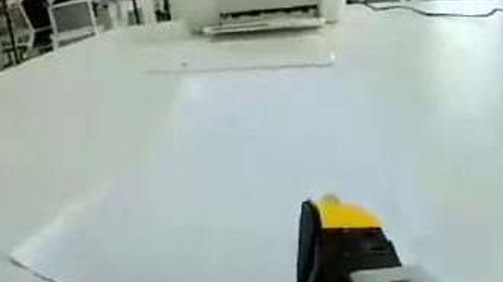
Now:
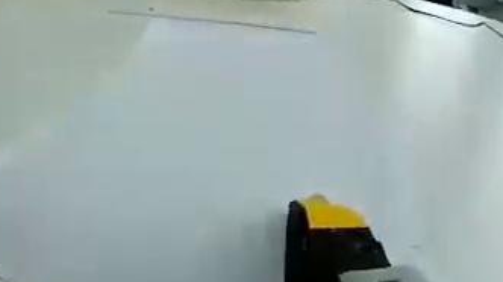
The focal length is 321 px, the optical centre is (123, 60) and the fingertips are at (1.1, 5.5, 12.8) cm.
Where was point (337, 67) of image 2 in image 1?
[352, 93]
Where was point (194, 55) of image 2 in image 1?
[226, 103]
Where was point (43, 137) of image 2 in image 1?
[106, 190]
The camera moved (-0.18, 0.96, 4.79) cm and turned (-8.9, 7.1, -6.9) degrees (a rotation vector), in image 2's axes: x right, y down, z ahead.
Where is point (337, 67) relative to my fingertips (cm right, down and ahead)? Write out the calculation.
In image 1: (352, 93)
Lens distortion: too large to triangulate
Depth ≈ 24.8 cm
Right of the camera ≈ 19.6 cm
Down from the camera ≈ 0.6 cm
From the fingertips = (right, down, depth) - fingertips = (19.6, 0.6, 24.8) - (1.1, 5.5, 12.8) = (18.5, -4.9, 12.0) cm
Between the fingers? no
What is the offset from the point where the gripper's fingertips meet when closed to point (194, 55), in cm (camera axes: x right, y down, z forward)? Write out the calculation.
In image 1: (226, 103)
Lens distortion: too large to triangulate
Depth ≈ 29.3 cm
Right of the camera = (x - centre x) * depth / focal length = (194 - 123) * 29.3 / 321 = 6.5 cm
Down from the camera = (y - centre y) * depth / focal length = (55 - 60) * 29.3 / 321 = -0.5 cm
From the fingertips = (right, down, depth) - fingertips = (6.5, -0.5, 29.3) - (1.1, 5.5, 12.8) = (5.4, -6.0, 16.5) cm
Between the fingers? no
